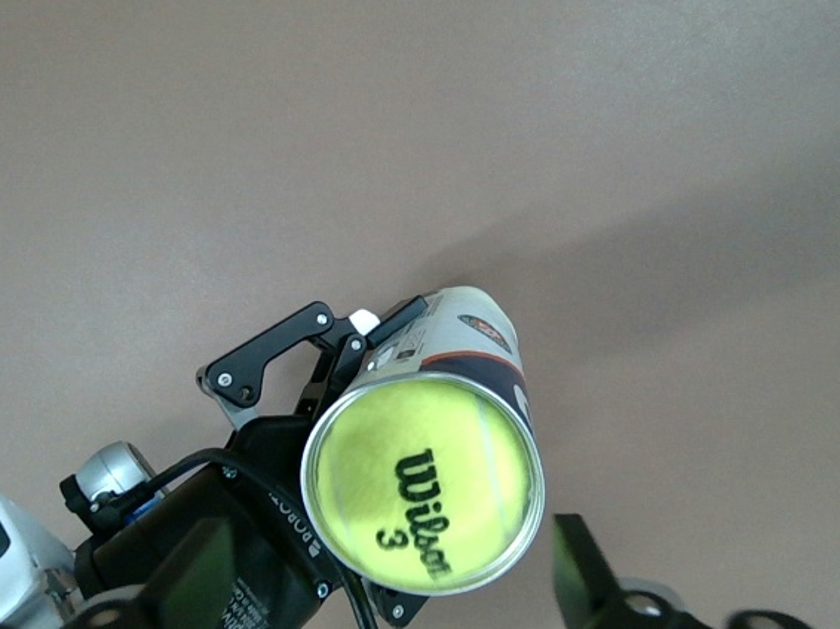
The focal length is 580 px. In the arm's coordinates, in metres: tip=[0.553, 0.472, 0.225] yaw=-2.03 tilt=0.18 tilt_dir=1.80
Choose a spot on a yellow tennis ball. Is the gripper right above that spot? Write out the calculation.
Yellow tennis ball: at (425, 481)
Going straight down, the gripper lands at: (396, 519)
Gap right in the picture ≈ 0.009 m
Gap up in the picture ≈ 0.012 m
Picture right, in the arm's axes = (cos(yaw), sin(yaw)) = (cos(-2.03), sin(-2.03)) = (-0.443, -0.896)
Picture up, in the arm's axes = (-sin(yaw), cos(yaw)) = (0.896, -0.443)
Move = gap right · picture right + gap up · picture up = 0.009 · (-0.443, -0.896) + 0.012 · (0.896, -0.443) = (0.007, -0.013) m
New position = tip + move = (0.553, 0.472) + (0.007, -0.013) = (0.560, 0.459) m
Length of the move = √(0.007² + (-0.013)²) = 0.015 m
Lined up (within 0.02 m)? 0.015 < 0.02, so yes
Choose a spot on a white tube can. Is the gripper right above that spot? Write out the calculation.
White tube can: at (475, 334)
Going straight down, the gripper lands at: (396, 519)
Gap right in the picture ≈ 0.020 m
Gap up in the picture ≈ 0.042 m
Picture right, in the arm's axes = (cos(yaw), sin(yaw)) = (cos(-2.03), sin(-2.03)) = (-0.443, -0.896)
Picture up, in the arm's axes = (-sin(yaw), cos(yaw)) = (0.896, -0.443)
Move = gap right · picture right + gap up · picture up = 0.020 · (-0.443, -0.896) + 0.042 · (0.896, -0.443) = (0.029, -0.037) m
New position = tip + move = (0.553, 0.472) + (0.029, -0.037) = (0.582, 0.435) m
Length of the move = √(0.029² + (-0.037)²) = 0.047 m
Lined up (within 0.02 m)? 0.047 ≥ 0.02, so no
